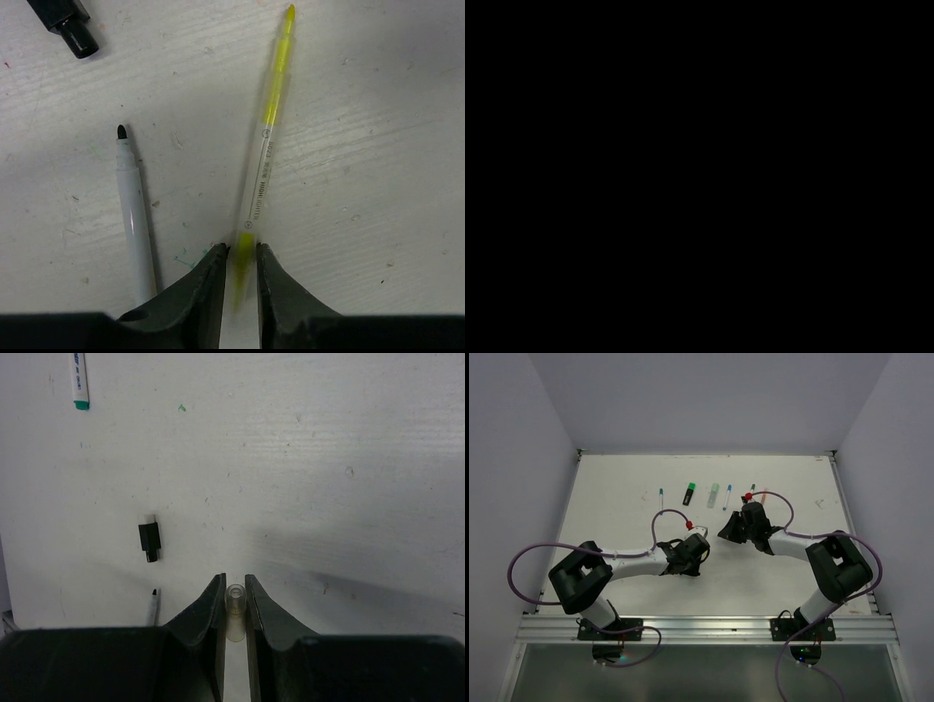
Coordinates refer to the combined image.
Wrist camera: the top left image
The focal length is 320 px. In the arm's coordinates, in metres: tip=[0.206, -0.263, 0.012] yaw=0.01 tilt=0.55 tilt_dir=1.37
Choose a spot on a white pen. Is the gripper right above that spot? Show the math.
White pen: pixel (134, 220)
Where the gripper would land: (244, 247)
Offset right in the image ≈ -0.048 m
Offset up in the image ≈ 0.017 m
Image right, in the arm's axes = (cos(yaw), sin(yaw)) = (cos(0.01), sin(0.01)) = (1.000, 0.010)
Image up, in the arm's axes = (-sin(yaw), cos(yaw)) = (-0.010, 1.000)
Move = offset right × image right + offset up × image up = -0.048 × (1.000, 0.010) + 0.017 × (-0.010, 1.000) = (-0.048, 0.017) m
Goal = tip + move = (0.206, -0.263) + (-0.048, 0.017) = (0.158, -0.246) m
Distance to move = √((-0.048)² + 0.017²) = 0.051 m
Lined up (within 0.02 m)? 0.051 ≥ 0.02, so no
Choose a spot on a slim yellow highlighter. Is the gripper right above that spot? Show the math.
Slim yellow highlighter: pixel (261, 163)
Where the gripper would land: (244, 247)
Offset right in the image ≈ 0.007 m
Offset up in the image ≈ 0.041 m
Image right, in the arm's axes = (cos(yaw), sin(yaw)) = (cos(0.01), sin(0.01)) = (1.000, 0.010)
Image up, in the arm's axes = (-sin(yaw), cos(yaw)) = (-0.010, 1.000)
Move = offset right × image right + offset up × image up = 0.007 × (1.000, 0.010) + 0.041 × (-0.010, 1.000) = (0.007, 0.041) m
Goal = tip + move = (0.206, -0.263) + (0.007, 0.041) = (0.213, -0.222) m
Distance to move = √(0.007² + 0.041²) = 0.042 m
Lined up (within 0.02 m)? 0.042 ≥ 0.02, so no
